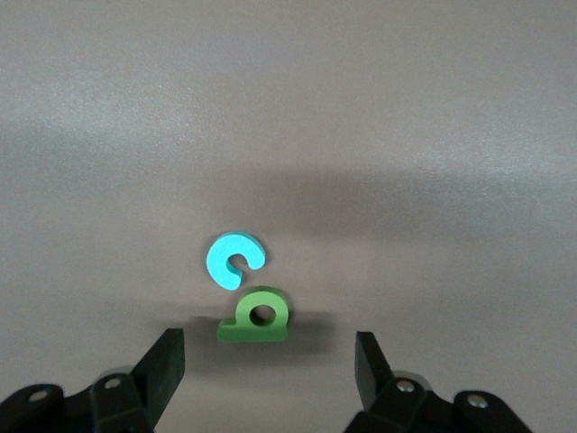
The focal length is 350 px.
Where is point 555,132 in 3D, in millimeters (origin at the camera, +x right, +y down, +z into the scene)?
(119, -40, 156)

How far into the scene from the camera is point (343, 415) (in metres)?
0.175

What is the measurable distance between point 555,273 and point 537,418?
7.7 centimetres

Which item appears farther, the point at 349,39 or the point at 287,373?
the point at 287,373

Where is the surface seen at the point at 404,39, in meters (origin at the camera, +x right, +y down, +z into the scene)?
(0.048, -0.077, 0.147)

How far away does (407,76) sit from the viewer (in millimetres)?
150

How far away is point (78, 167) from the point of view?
0.150 m

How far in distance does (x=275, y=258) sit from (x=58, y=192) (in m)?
0.100

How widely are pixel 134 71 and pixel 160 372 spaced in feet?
0.396

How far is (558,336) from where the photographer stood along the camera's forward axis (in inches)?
6.80

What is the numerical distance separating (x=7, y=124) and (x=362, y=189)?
15.5 cm

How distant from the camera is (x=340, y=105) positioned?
0.151 meters

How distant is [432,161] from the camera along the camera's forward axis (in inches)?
6.16

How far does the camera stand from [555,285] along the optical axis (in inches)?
6.63

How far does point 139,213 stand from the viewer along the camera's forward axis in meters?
0.155

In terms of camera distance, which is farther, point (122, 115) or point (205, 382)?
point (205, 382)
